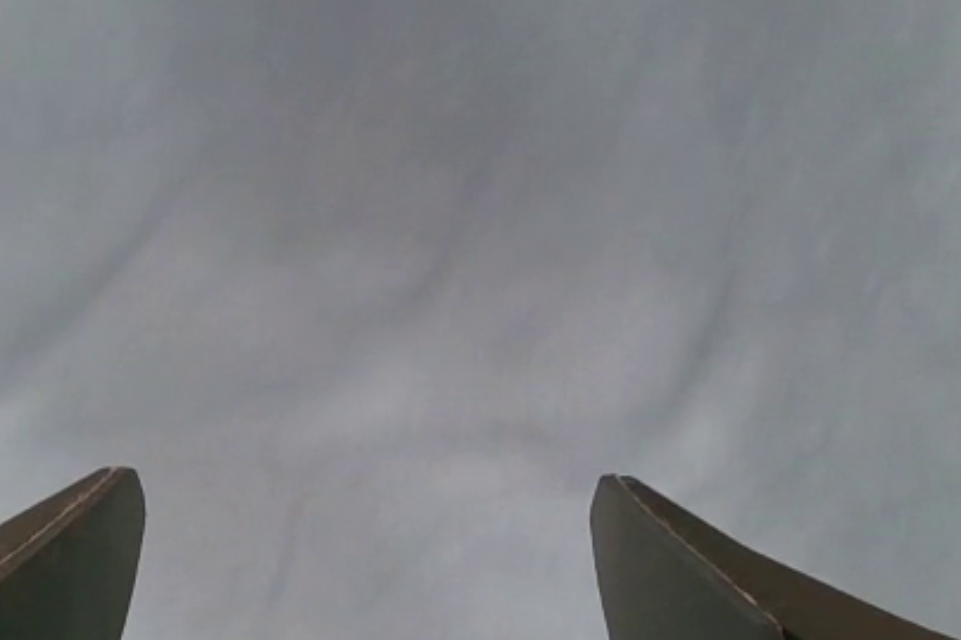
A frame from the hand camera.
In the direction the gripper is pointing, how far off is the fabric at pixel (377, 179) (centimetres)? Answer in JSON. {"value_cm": 9.5}
